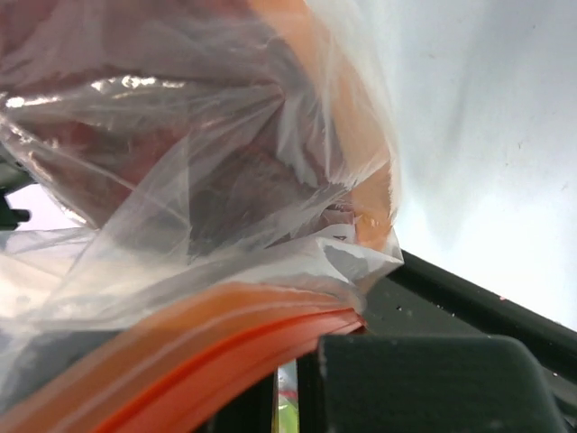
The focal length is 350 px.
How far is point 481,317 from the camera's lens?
0.283m

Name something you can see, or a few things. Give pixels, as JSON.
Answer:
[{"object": "zip strip", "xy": [208, 347]}]

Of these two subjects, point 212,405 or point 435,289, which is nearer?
point 212,405

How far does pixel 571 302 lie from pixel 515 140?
0.111 m

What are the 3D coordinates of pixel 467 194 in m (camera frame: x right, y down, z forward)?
(0.125, -0.015, 0.243)

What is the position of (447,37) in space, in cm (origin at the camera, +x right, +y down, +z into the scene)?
(9.5, -10.6, 20.7)

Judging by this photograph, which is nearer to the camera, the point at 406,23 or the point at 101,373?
the point at 101,373

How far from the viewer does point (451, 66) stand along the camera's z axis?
0.213m

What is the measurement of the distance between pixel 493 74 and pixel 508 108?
21 millimetres

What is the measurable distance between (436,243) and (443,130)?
0.095 metres

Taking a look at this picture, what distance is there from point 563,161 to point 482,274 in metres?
0.105

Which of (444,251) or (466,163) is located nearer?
(466,163)

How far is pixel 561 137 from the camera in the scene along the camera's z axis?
0.604 feet

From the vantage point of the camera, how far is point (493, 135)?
0.211m

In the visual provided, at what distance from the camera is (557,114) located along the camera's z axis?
0.181 m

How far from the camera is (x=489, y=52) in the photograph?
7.62 inches

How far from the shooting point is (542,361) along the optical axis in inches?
9.87

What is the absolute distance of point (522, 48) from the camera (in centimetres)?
18.0
